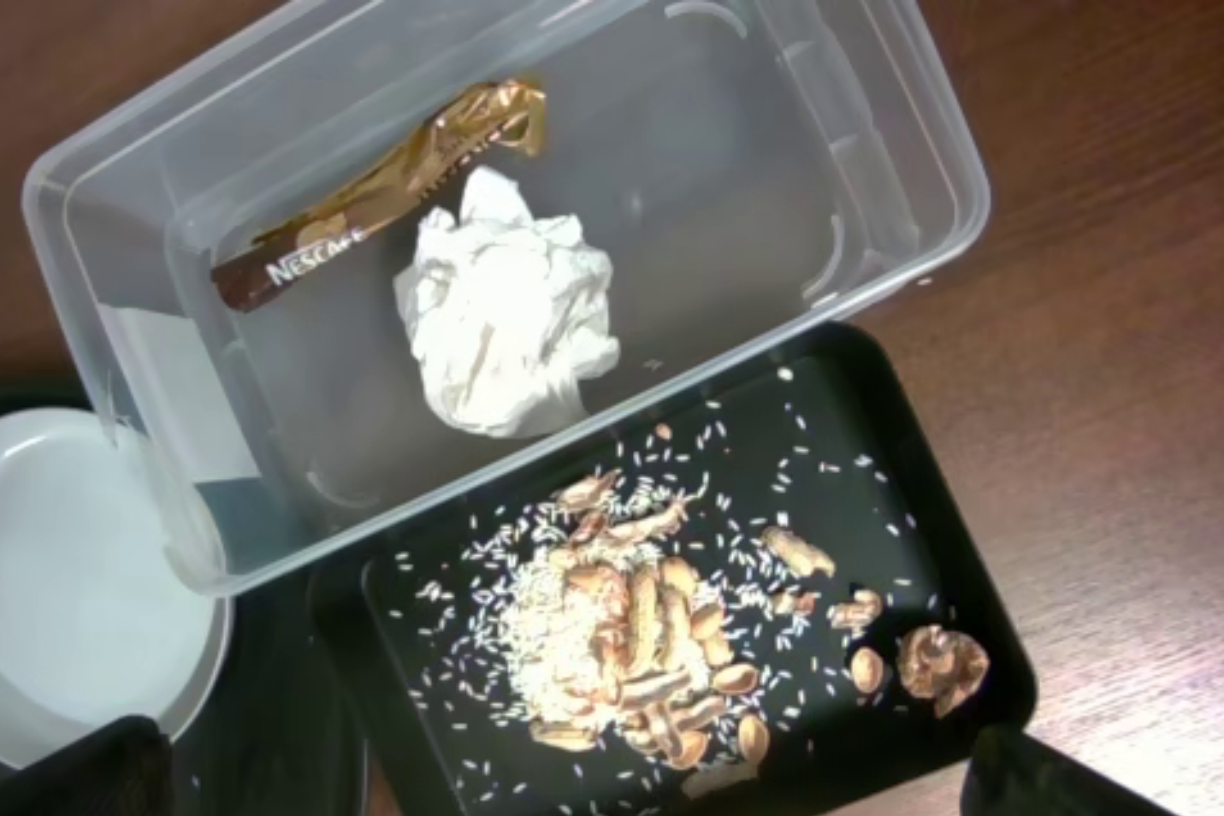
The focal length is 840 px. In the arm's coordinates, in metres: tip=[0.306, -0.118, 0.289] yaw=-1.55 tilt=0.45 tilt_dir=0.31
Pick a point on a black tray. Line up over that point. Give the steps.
Black tray: pixel (904, 517)
Going straight down, the gripper lands at: (652, 536)
Offset right in the picture ≈ 0.112 m
Offset up in the picture ≈ 0.011 m
Picture right, in the arm's axes = (cos(yaw), sin(yaw)) = (cos(-1.55), sin(-1.55)) = (0.021, -1.000)
Picture up, in the arm's axes = (-sin(yaw), cos(yaw)) = (1.000, 0.021)
Move = offset right * picture right + offset up * picture up = 0.112 * (0.021, -1.000) + 0.011 * (1.000, 0.021) = (0.013, -0.112) m
New position = tip + move = (0.306, -0.118) + (0.013, -0.112) = (0.319, -0.230) m
Distance to move = sqrt(0.013^2 + (-0.112)^2) = 0.113 m
Lined up before moving (within 0.02 m)? 0.113 >= 0.02, so no
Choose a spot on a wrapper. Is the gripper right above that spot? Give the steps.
Wrapper: pixel (368, 186)
Going straight down, the gripper lands at: (652, 536)
Offset right in the picture ≈ -0.131 m
Offset up in the picture ≈ 0.161 m
Picture right, in the arm's axes = (cos(yaw), sin(yaw)) = (cos(-1.55), sin(-1.55)) = (0.021, -1.000)
Picture up, in the arm's axes = (-sin(yaw), cos(yaw)) = (1.000, 0.021)
Move = offset right * picture right + offset up * picture up = -0.131 * (0.021, -1.000) + 0.161 * (1.000, 0.021) = (0.158, 0.134) m
New position = tip + move = (0.306, -0.118) + (0.158, 0.134) = (0.464, 0.016) m
Distance to move = sqrt(0.158^2 + 0.134^2) = 0.207 m
Lined up (within 0.02 m)? 0.207 >= 0.02, so no
